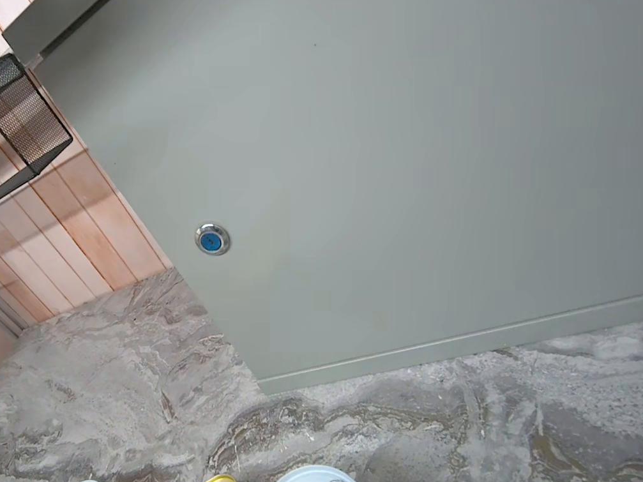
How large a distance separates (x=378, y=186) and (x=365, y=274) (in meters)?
0.07

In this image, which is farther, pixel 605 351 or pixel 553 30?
pixel 605 351

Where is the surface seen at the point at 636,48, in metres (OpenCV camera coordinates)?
(0.138, -0.082, 0.256)

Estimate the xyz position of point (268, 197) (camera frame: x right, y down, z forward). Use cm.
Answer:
(-3.8, -2.7, 29.2)

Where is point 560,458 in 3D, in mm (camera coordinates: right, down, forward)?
(138, 125, 299)

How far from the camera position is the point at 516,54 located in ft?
0.83

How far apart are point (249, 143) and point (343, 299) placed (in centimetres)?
13.7

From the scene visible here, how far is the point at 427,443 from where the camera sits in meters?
0.33

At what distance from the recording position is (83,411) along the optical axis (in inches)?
19.86

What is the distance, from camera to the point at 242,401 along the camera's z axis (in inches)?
16.50

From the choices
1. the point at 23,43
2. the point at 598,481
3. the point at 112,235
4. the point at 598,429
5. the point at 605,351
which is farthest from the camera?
the point at 112,235

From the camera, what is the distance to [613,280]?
0.34 metres

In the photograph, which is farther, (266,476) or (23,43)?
(266,476)

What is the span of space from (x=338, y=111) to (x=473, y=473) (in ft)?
0.76

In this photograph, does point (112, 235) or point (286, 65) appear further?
point (112, 235)

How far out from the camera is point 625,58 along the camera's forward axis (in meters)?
0.26

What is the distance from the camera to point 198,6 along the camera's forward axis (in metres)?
0.23

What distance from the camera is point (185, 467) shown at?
0.38m

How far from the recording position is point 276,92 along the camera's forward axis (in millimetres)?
254

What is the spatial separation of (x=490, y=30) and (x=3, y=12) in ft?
2.01

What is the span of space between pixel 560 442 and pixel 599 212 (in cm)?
13.2

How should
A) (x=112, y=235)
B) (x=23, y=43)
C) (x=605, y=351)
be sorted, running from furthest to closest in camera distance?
(x=112, y=235) > (x=605, y=351) > (x=23, y=43)

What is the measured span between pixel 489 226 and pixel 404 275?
0.191 ft
